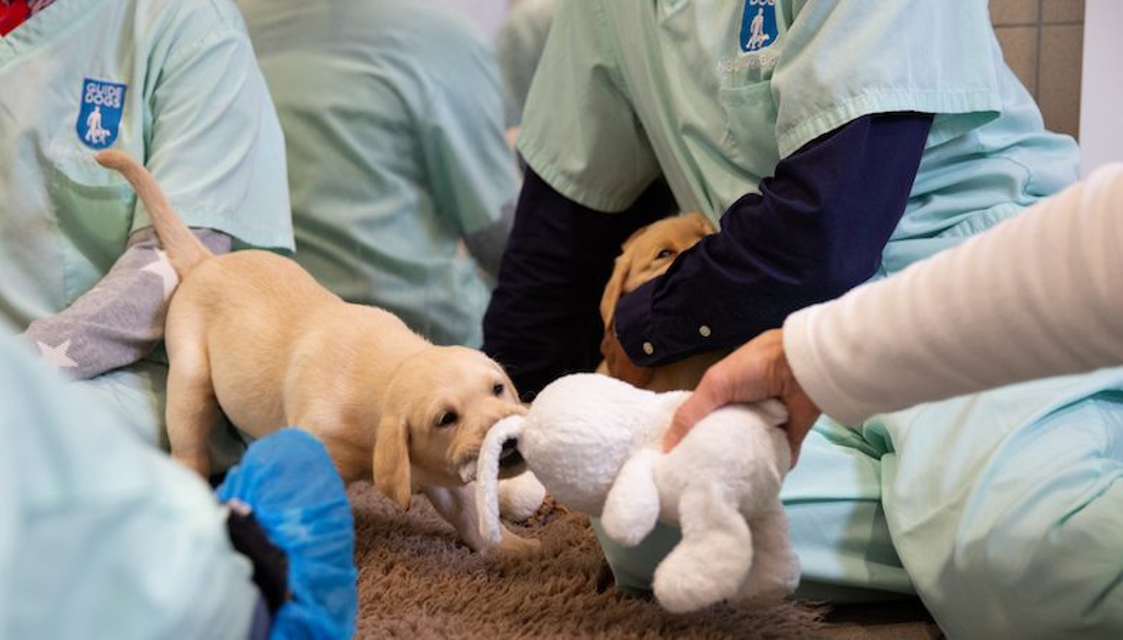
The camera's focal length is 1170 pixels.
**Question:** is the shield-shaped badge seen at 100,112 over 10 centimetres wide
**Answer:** no

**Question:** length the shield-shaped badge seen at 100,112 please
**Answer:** close to 7.9 centimetres

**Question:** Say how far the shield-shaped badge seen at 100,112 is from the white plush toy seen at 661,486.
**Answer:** It's about 90.6 centimetres.

